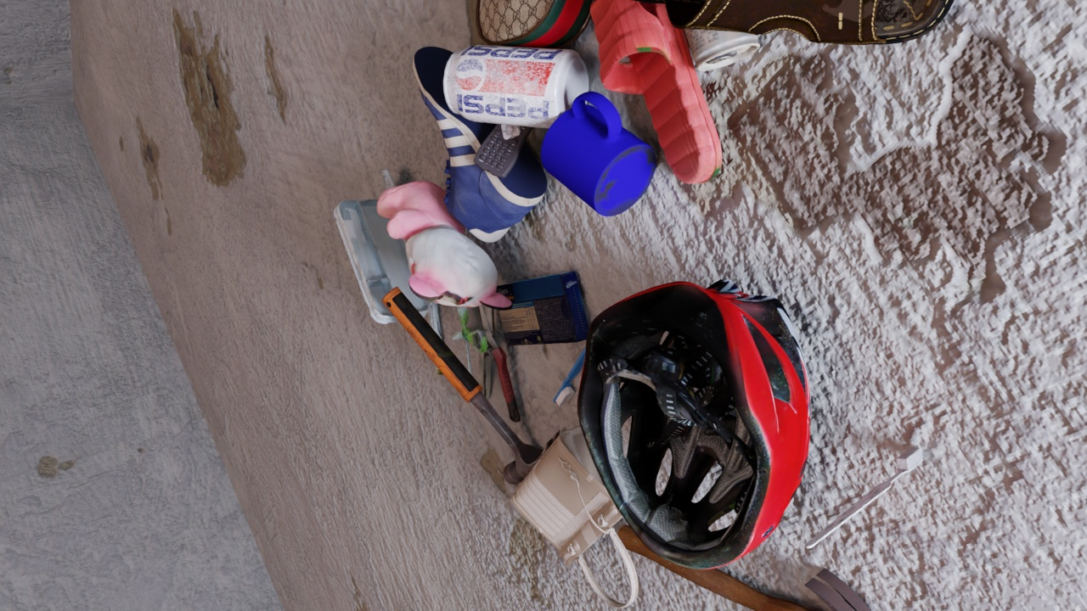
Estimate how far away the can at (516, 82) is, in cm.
80.6
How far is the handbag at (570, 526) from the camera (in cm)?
94.9
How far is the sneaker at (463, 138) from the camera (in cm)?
94.2
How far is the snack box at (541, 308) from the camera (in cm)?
95.3
